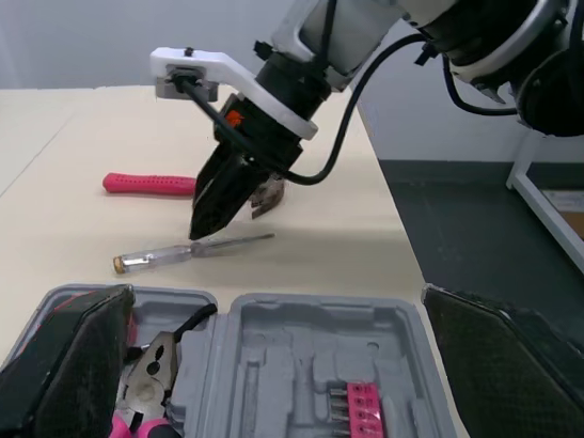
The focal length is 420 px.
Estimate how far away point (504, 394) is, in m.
0.071
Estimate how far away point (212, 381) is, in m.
0.226
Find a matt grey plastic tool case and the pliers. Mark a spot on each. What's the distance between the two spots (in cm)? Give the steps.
Matt grey plastic tool case: at (259, 368), depth ≈ 23.8 cm
Pliers: at (146, 385), depth ≈ 22.8 cm
Gap in the image plane ≈ 6.2 cm
Depth gap = 23.8 - 22.8 = 1.0 cm
Distance = sqrt(gap in the image plane^2 + depth gap^2) = sqrt(6.2^2 + 1.0^2) = 6.3 cm
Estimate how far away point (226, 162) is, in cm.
29.1
